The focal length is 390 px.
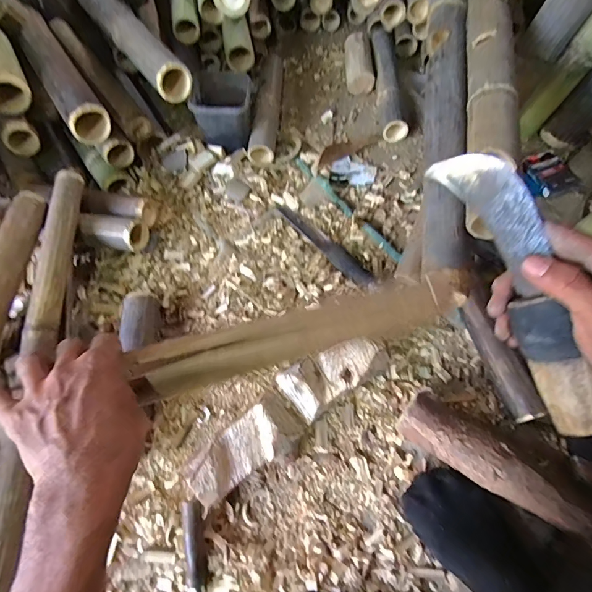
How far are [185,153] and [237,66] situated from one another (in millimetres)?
233

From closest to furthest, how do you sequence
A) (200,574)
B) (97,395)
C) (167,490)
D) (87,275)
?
1. (97,395)
2. (200,574)
3. (167,490)
4. (87,275)

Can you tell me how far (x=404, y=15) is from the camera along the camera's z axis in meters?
0.807

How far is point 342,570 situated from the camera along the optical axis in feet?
1.631

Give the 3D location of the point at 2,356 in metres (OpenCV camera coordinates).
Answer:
(-0.479, 0.099, 0.641)

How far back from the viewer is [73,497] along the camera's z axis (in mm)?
249

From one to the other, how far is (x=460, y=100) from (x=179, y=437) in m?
0.632

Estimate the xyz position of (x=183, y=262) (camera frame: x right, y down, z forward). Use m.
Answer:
(-0.206, -0.060, 0.718)

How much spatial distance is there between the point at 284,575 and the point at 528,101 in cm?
85.8

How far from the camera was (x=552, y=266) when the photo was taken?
0.284 meters

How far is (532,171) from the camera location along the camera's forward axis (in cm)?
72.4

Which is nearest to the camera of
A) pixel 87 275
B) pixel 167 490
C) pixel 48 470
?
pixel 48 470

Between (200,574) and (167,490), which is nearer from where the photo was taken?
(200,574)

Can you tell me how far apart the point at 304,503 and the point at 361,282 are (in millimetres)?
345

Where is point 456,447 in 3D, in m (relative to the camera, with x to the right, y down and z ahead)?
(0.206, 0.194, 0.504)

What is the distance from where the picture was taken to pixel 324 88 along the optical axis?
0.903m

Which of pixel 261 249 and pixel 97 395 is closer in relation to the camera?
pixel 97 395

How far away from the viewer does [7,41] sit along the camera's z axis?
748 millimetres

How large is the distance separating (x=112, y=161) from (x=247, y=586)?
0.720 meters

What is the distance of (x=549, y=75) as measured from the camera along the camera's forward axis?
0.659 metres

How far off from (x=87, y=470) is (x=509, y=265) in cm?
34.5

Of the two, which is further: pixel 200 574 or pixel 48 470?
pixel 200 574

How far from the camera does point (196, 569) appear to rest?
498mm
